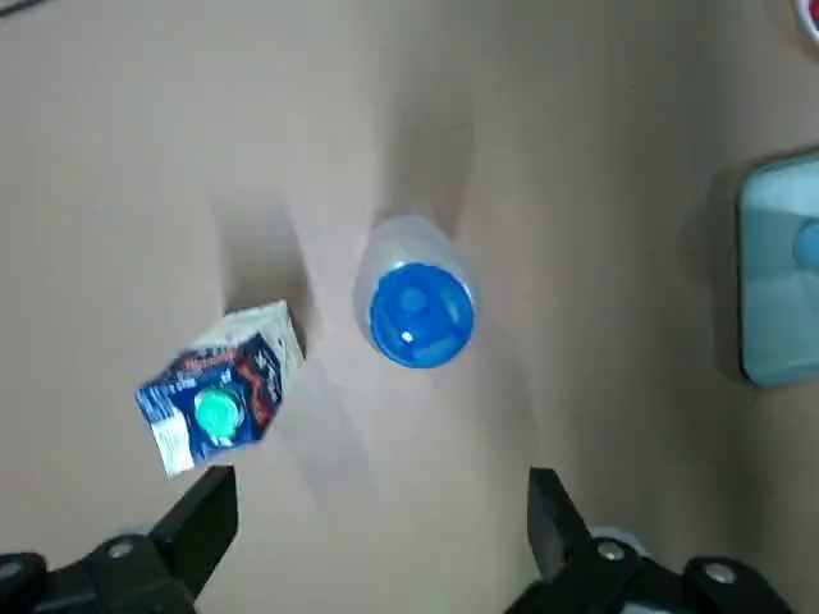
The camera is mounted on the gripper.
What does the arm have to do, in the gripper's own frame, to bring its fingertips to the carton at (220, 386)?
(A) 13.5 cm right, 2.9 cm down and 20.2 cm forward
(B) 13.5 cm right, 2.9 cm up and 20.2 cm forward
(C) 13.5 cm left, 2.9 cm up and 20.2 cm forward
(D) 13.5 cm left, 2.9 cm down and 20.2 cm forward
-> (D)
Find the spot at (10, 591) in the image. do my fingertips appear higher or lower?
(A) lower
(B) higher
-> (B)
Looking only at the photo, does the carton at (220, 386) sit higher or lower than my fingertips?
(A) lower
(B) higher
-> (B)
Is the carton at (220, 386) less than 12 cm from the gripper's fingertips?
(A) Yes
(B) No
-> (B)
